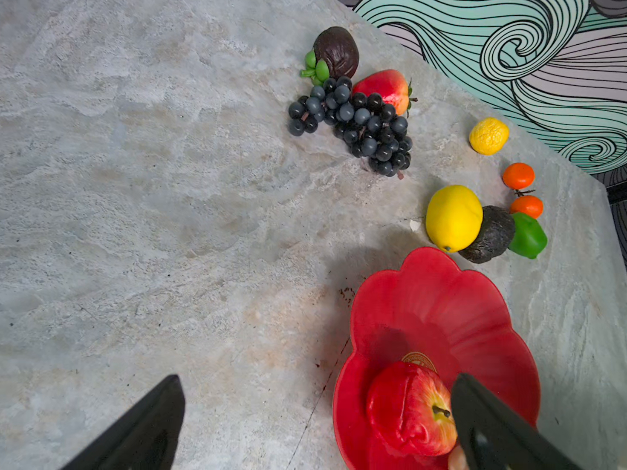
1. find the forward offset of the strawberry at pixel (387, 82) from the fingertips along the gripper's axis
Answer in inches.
Approximately 13.6 inches.
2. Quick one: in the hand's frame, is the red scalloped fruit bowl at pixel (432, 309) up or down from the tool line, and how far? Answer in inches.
The gripper should go 5.9 inches down.
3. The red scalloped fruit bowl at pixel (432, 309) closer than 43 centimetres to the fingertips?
yes
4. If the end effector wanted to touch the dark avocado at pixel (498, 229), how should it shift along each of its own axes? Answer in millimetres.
Move the gripper 236 millimetres to the right, 85 millimetres down and 261 millimetres forward.
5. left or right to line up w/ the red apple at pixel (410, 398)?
My answer: right.
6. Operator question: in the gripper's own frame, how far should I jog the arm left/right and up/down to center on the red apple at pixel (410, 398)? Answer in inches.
To center the red apple at pixel (410, 398) on the tool axis, the gripper moves 3.0 inches to the right and 5.3 inches down.
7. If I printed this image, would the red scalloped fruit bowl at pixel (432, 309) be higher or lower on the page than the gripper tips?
The red scalloped fruit bowl at pixel (432, 309) is higher in the image.
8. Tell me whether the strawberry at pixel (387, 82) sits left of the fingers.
no
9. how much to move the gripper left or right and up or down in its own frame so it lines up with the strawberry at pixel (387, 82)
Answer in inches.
To line the gripper up with the strawberry at pixel (387, 82) in its own frame, it should move 3.8 inches to the right and 2.9 inches up.
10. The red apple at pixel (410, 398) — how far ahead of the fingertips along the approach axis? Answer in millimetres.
The red apple at pixel (410, 398): 84 millimetres.
